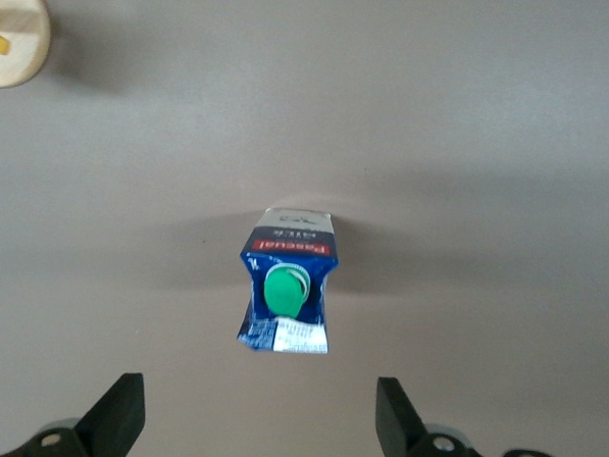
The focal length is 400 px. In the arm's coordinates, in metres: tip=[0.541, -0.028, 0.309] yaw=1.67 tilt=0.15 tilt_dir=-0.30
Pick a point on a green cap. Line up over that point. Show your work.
Green cap: pixel (288, 280)
Going straight down, the gripper lands at: (279, 306)
Gap right in the picture ≈ 0.006 m
Gap up in the picture ≈ 0.019 m
Picture right, in the arm's axes = (cos(yaw), sin(yaw)) = (cos(1.67), sin(1.67)) = (-0.099, 0.995)
Picture up, in the arm's axes = (-sin(yaw), cos(yaw)) = (-0.995, -0.099)
Move = gap right · picture right + gap up · picture up = 0.006 · (-0.099, 0.995) + 0.019 · (-0.995, -0.099) = (-0.019, 0.004) m
Goal = tip + move = (0.541, -0.028) + (-0.019, 0.004) = (0.522, -0.024) m
Length of the move = √((-0.019)² + 0.004²) = 0.019 m
Lined up already (within 0.02 m)? 0.019 < 0.02, so yes
